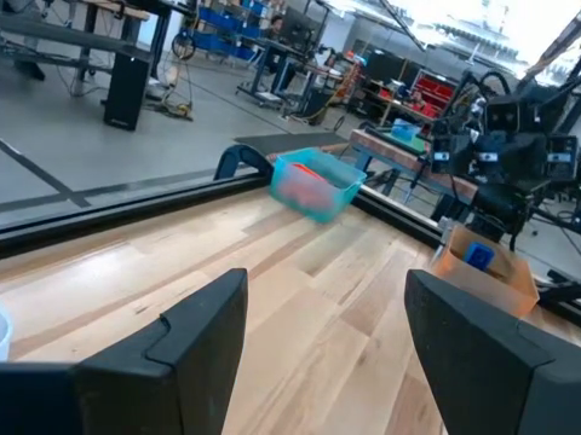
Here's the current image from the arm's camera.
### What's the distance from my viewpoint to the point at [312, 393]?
Estimated at 311 millimeters.

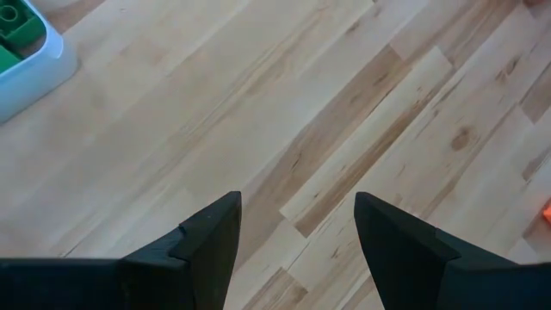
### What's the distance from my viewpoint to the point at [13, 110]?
Estimated at 239 millimeters.

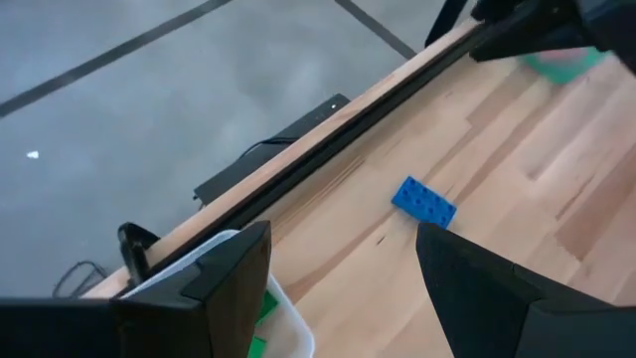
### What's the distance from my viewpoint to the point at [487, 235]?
Estimated at 362 millimeters.

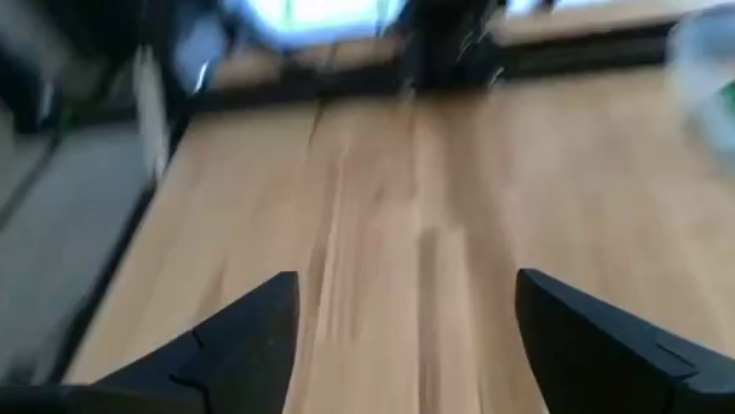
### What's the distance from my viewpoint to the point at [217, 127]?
Estimated at 634 millimeters.

